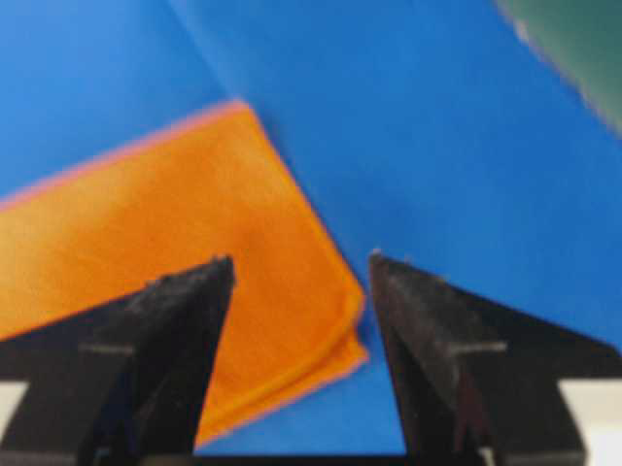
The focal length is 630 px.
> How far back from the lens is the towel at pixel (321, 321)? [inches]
11.6 inches
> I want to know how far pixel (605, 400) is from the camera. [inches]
3.0 inches
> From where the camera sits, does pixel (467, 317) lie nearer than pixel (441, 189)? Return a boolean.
true
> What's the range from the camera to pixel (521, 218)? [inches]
12.3 inches
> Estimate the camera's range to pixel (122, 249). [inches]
12.2 inches
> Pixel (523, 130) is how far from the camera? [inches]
13.0 inches
